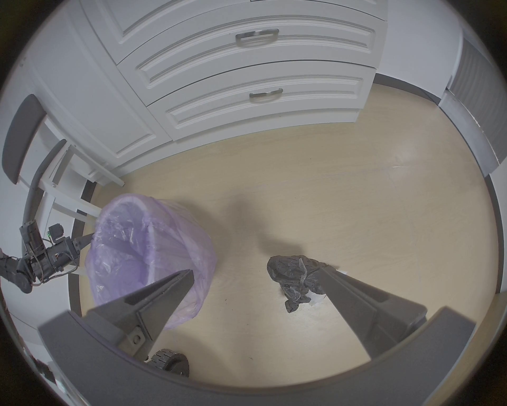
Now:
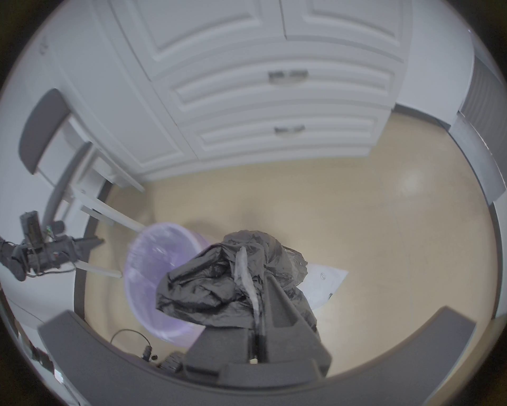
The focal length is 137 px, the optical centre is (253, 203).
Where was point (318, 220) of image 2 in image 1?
[308, 190]
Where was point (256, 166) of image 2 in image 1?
[235, 142]
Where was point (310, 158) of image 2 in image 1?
[294, 128]
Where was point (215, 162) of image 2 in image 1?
[192, 142]
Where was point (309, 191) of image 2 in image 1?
[295, 160]
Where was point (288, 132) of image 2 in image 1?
[265, 97]
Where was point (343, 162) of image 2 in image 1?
[331, 130]
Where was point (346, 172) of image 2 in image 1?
[334, 139]
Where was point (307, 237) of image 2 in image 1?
[297, 209]
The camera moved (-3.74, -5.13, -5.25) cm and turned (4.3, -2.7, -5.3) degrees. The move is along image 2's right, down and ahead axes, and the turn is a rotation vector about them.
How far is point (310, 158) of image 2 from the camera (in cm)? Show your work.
Match in image 1: (294, 128)
Lens distortion: too large to triangulate
Estimated depth ≈ 57.5 cm
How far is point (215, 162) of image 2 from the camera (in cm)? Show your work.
Match in image 1: (192, 142)
Lens distortion: too large to triangulate
Estimated depth ≈ 61.3 cm
